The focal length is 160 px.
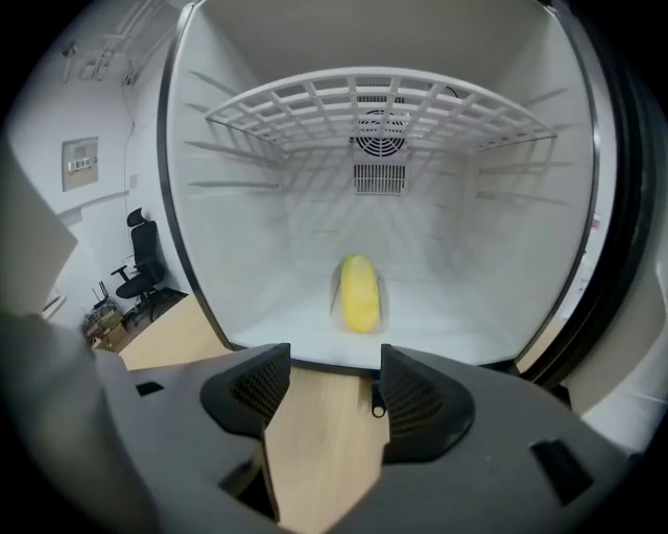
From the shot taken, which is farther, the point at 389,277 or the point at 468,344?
the point at 389,277

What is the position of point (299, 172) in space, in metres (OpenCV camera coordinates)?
(-0.065, -0.170, 0.255)

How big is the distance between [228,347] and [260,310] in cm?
7.1

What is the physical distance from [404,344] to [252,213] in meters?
0.253

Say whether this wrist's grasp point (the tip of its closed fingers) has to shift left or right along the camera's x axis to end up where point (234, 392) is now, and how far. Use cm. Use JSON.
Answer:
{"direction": "left", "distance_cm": 3.1}

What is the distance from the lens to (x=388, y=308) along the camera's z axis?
218mm

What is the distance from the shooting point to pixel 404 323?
0.189 metres

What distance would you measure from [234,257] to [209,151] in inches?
4.69

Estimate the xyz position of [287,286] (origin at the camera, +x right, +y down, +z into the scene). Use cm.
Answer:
(-8.2, 3.3, 26.3)

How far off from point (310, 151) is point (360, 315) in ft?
0.897

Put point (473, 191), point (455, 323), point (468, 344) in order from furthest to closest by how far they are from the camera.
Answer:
point (473, 191) > point (455, 323) > point (468, 344)

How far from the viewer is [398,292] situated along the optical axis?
252mm

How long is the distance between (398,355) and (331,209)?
254 millimetres

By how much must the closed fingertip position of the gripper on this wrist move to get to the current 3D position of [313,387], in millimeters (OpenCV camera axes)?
(-19, 93, 56)

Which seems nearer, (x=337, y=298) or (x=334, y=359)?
(x=334, y=359)

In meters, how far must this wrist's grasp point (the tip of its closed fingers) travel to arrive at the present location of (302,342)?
0.075

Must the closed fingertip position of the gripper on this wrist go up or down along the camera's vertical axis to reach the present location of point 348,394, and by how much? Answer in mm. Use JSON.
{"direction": "down", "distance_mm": 96}

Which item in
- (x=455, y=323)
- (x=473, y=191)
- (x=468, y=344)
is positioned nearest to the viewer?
(x=468, y=344)

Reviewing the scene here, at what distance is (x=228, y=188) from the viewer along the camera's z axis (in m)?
0.147

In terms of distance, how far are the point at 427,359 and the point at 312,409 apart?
15.1 cm

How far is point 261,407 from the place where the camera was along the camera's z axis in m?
0.058

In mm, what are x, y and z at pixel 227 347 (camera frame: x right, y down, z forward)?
(-151, 112, 180)

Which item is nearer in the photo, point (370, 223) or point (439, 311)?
point (439, 311)

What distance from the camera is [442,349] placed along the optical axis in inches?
5.77

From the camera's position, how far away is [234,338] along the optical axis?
0.164 m

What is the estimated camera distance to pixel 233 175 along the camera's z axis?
15.1 cm

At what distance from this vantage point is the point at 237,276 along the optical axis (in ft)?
0.581
